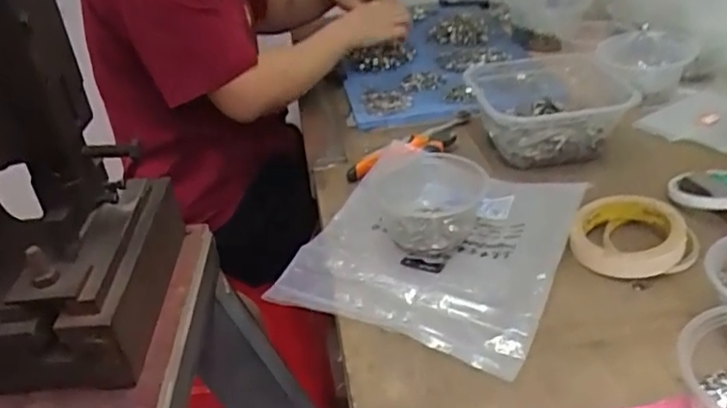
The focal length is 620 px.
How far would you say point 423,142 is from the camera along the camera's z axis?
0.744 meters

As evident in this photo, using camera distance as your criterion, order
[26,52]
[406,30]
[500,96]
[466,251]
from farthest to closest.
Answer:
1. [406,30]
2. [500,96]
3. [466,251]
4. [26,52]

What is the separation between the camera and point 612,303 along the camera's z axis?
1.727ft

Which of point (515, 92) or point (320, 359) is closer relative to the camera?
point (515, 92)

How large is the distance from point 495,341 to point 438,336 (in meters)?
0.046

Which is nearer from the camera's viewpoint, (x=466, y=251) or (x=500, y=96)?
(x=466, y=251)

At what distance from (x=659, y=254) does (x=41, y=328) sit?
522 mm

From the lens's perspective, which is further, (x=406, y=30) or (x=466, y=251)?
(x=406, y=30)

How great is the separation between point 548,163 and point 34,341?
0.551 metres

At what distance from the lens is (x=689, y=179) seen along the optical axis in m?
0.642

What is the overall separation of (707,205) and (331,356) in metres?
0.928

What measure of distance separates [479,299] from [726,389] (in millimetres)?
194

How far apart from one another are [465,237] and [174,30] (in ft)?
1.435

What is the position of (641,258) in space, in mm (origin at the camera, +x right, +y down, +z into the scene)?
(242, 48, 538)

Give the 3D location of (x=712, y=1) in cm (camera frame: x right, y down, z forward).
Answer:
(55.1, -32.0, 97.6)

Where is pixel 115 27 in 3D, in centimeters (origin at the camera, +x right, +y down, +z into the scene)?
(-32.4, -23.0, 80.9)

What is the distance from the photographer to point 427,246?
1.951 ft

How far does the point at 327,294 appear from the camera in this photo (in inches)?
22.01

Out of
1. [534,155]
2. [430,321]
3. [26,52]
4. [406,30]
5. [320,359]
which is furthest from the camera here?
[320,359]

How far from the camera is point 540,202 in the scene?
0.631 m

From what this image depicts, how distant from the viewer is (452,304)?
0.538 metres

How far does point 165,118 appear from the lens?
907mm

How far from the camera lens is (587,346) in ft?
1.616
